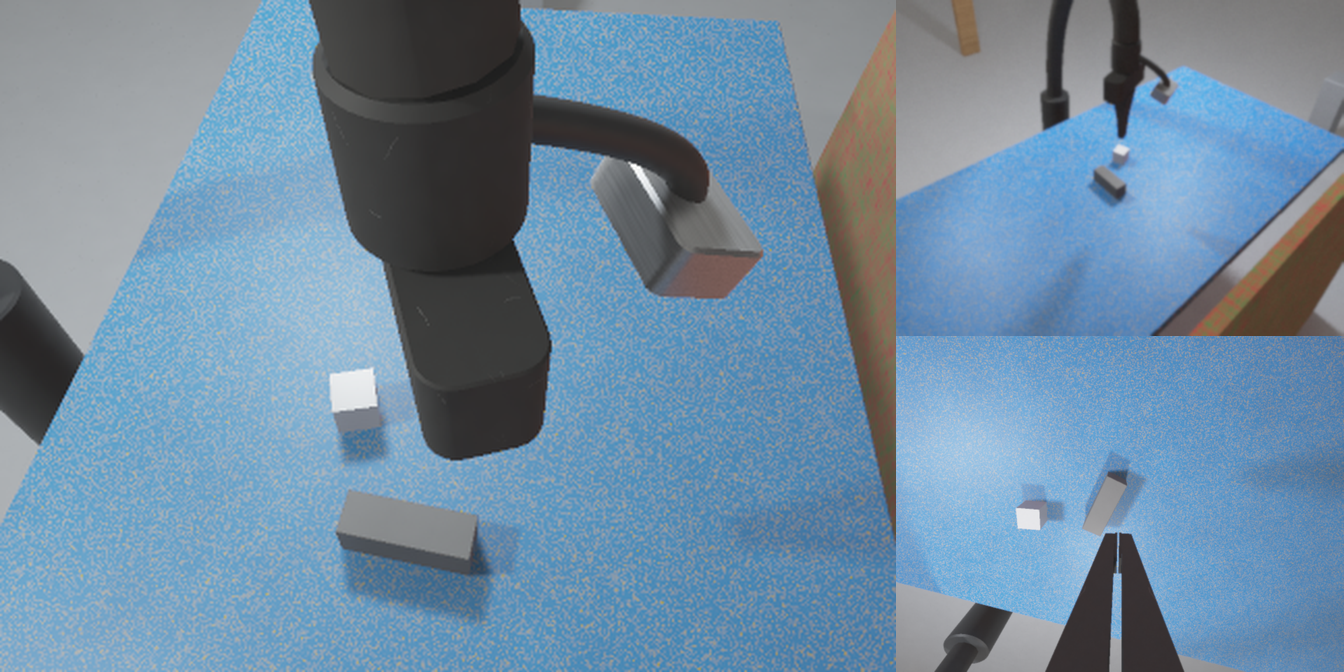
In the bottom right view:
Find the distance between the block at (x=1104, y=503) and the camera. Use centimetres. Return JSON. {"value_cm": 27.7}
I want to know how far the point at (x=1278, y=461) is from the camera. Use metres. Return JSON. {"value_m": 0.293}
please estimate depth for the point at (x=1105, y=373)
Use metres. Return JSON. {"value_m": 0.249}
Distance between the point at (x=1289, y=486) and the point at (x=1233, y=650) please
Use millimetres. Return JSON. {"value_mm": 386}
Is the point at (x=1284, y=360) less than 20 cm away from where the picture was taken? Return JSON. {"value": false}
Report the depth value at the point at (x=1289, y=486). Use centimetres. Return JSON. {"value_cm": 30.7}
